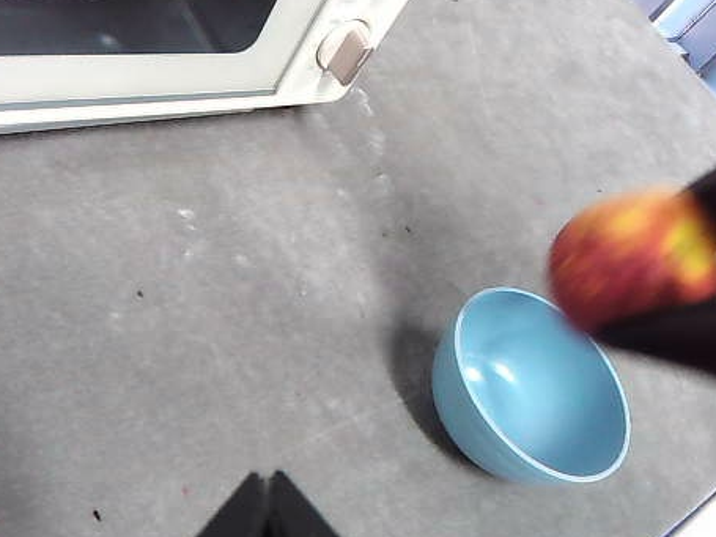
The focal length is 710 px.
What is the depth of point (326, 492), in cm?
38.0
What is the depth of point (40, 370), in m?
0.346
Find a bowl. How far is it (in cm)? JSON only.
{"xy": [527, 392], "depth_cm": 46.7}
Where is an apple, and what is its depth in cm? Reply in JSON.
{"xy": [639, 254], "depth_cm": 25.6}
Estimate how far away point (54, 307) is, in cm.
36.7
